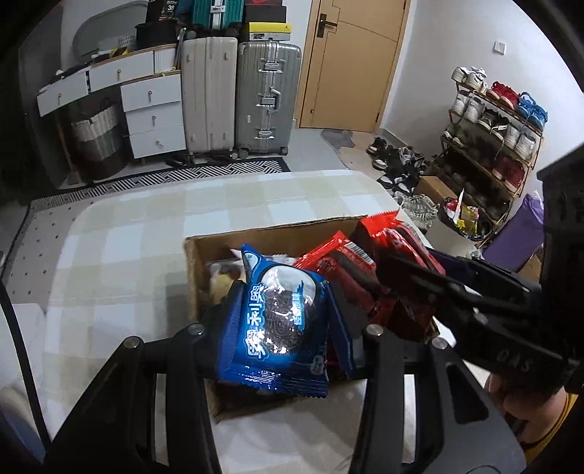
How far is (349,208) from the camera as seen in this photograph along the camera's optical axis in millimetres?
479

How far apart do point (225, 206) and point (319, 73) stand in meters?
1.99

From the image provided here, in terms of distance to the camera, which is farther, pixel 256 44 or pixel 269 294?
pixel 256 44

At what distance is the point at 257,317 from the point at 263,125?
1521 mm

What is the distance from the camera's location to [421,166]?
1.76 m

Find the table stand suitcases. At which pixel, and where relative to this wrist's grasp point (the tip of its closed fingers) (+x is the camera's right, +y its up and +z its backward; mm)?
[241, 95], offset (-282, 883, -1078)

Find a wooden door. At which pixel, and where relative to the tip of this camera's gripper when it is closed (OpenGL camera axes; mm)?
[350, 62], offset (641, 1696, -1564)

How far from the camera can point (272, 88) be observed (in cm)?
121.9

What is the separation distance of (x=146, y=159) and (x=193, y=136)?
19.86 inches

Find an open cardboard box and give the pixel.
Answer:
(277, 233)

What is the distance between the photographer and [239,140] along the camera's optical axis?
4.730ft

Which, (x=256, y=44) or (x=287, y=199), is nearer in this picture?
(x=287, y=199)

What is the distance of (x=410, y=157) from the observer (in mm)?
1812

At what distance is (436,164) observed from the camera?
1.60m

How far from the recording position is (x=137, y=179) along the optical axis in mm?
1297

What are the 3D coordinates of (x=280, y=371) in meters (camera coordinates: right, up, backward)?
(-0.002, -0.062, -0.084)

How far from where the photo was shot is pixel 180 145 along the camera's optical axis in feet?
4.40

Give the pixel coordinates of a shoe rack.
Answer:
[493, 139]

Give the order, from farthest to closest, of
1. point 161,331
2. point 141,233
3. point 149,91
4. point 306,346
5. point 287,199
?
point 149,91
point 287,199
point 141,233
point 161,331
point 306,346

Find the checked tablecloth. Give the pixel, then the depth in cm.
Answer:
(146, 226), 36.7 cm

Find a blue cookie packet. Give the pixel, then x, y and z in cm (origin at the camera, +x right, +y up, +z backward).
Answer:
(279, 321), at (-0.3, -4.1, -9.4)

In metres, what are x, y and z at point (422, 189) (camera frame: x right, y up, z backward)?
(1.023, 0.306, -1.434)

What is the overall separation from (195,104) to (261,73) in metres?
0.44
